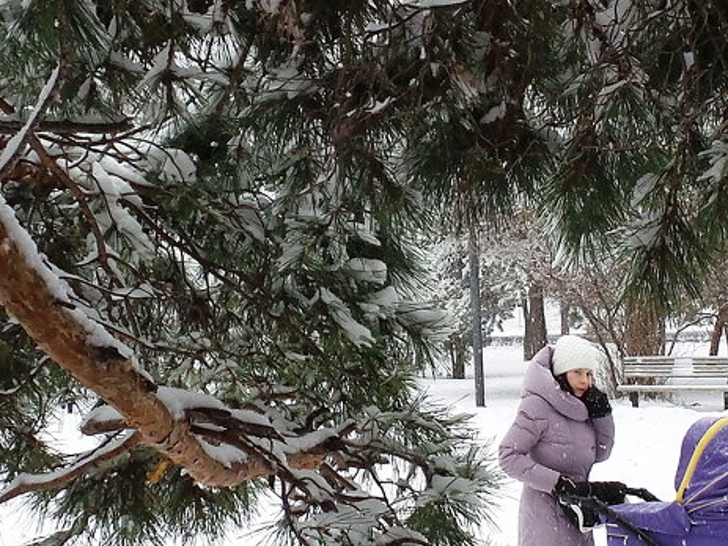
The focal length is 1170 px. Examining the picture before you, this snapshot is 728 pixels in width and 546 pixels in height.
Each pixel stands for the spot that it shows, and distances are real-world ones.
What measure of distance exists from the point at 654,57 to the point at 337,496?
4.05ft

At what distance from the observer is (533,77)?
277cm

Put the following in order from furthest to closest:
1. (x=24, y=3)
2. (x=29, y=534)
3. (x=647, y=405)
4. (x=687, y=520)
(x=647, y=405)
(x=29, y=534)
(x=687, y=520)
(x=24, y=3)

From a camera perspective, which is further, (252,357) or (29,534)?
(29,534)

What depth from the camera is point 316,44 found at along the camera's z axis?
260cm

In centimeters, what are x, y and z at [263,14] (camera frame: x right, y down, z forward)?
(-22, -57, 260)

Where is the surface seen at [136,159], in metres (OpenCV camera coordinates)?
(-0.53, -0.26, 2.71)

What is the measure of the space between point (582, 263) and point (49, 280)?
1560 millimetres

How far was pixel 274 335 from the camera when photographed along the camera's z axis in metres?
2.74

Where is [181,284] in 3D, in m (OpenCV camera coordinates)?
(-0.40, 0.02, 2.58)

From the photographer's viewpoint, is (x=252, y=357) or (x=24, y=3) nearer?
(x=24, y=3)

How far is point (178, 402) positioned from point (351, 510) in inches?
13.9

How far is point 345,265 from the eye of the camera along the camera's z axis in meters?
2.80

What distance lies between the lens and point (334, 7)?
2.53 metres

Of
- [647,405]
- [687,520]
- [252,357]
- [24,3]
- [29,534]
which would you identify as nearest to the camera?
[24,3]

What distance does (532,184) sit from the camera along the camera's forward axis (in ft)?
9.14

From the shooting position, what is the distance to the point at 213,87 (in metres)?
2.77

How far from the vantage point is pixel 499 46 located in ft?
8.49

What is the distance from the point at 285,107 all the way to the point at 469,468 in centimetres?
91

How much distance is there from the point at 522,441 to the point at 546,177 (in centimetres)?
235

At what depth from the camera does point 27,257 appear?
1.67 m

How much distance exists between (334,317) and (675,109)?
911mm
